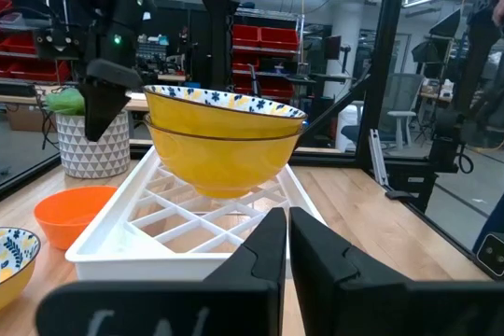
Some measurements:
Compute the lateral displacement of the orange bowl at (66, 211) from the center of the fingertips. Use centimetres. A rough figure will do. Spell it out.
Twenty-nine centimetres left.
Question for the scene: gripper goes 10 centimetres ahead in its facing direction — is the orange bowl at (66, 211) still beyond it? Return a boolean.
True
